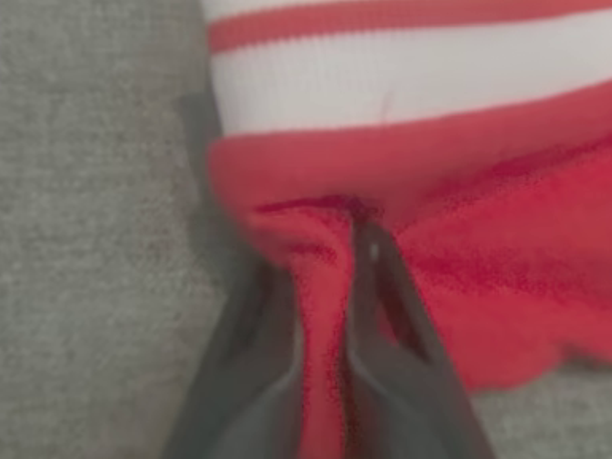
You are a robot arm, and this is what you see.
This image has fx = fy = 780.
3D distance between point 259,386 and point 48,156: 4 cm
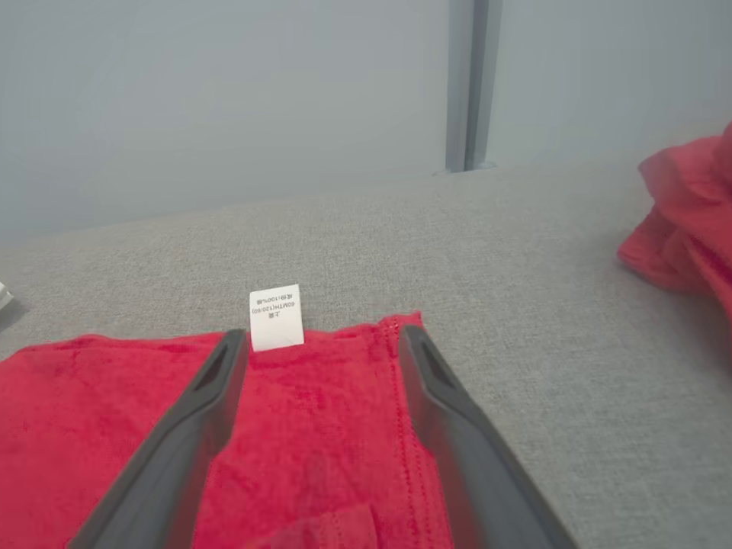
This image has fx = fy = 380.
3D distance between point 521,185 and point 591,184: 5 cm
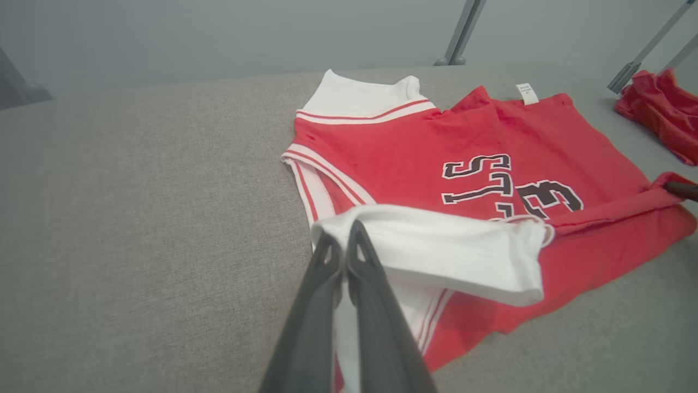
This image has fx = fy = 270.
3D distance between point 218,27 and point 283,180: 49 cm
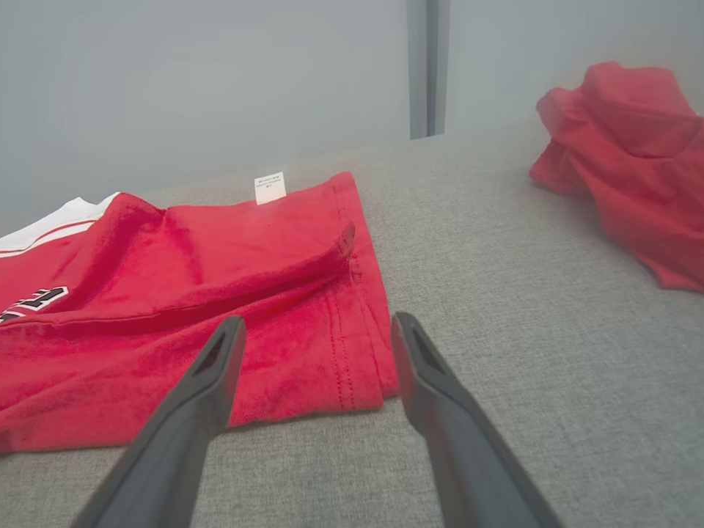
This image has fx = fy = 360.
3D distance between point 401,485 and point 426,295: 10 cm
